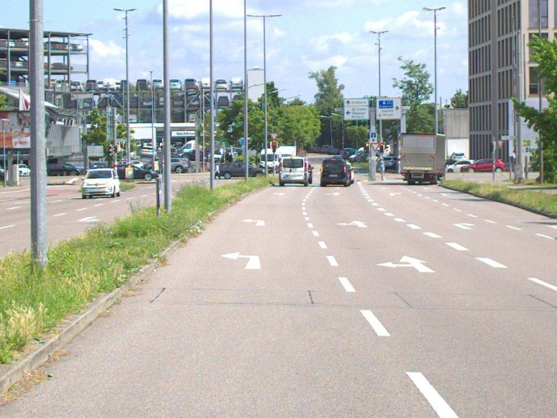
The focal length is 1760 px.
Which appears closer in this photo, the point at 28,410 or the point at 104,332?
the point at 28,410

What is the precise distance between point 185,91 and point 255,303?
2798 cm

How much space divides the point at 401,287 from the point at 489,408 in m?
12.2

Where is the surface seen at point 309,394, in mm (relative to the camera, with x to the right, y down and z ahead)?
(217, 1267, 12086)

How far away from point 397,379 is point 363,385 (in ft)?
1.77

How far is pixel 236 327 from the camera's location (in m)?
17.4

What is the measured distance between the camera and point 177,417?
10.7 meters

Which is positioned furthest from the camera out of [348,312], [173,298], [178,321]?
[173,298]

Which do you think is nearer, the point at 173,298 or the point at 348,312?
the point at 348,312

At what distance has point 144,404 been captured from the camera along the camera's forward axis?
1138 centimetres

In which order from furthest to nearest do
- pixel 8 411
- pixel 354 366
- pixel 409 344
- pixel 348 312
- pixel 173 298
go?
pixel 173 298, pixel 348 312, pixel 409 344, pixel 354 366, pixel 8 411

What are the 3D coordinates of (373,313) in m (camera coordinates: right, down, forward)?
(1.03, 1.13, 19.13)

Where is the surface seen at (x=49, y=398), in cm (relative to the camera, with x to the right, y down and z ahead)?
(-151, 125, 1163)

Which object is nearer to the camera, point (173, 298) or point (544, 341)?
point (544, 341)

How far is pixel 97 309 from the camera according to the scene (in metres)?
17.6

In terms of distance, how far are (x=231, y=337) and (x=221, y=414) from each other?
5.25 metres

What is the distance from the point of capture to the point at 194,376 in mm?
13066

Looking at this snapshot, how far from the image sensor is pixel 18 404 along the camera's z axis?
11172mm

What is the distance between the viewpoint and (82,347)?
14875mm

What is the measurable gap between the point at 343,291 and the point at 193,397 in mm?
11065

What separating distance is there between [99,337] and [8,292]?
7.21ft

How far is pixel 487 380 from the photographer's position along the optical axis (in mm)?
13278

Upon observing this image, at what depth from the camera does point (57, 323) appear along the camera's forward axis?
15086 millimetres
